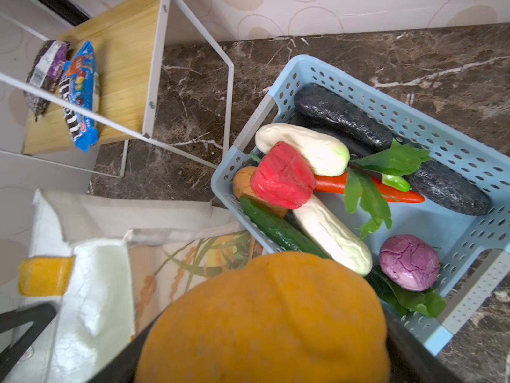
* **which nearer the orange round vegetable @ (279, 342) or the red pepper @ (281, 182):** the orange round vegetable
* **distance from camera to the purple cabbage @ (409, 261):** 22.6 centimetres
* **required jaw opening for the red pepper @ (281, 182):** 6.9 centimetres
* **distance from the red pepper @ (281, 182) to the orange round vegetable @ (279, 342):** 18.3 centimetres
